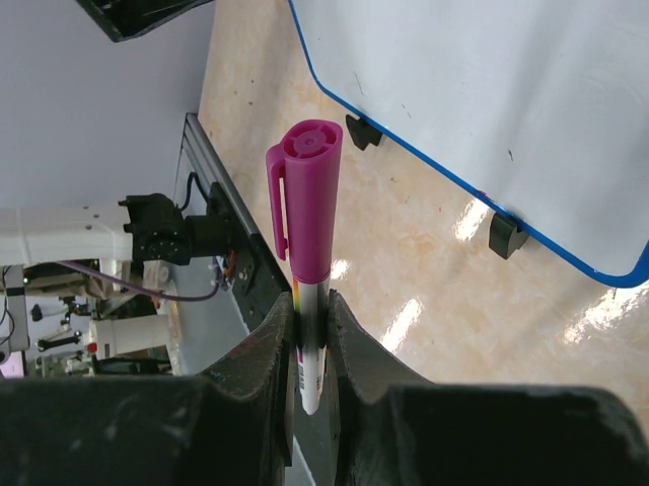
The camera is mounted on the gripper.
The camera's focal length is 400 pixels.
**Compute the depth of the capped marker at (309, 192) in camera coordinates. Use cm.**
8.0 centimetres

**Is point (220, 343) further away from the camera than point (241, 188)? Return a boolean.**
True

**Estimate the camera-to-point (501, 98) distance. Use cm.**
24.0 centimetres

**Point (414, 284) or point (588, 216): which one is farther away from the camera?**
Point (414, 284)

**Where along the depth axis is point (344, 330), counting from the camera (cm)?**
11.3 centimetres

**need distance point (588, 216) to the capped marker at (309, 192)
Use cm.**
18.9 centimetres

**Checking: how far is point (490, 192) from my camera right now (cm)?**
25.1 centimetres

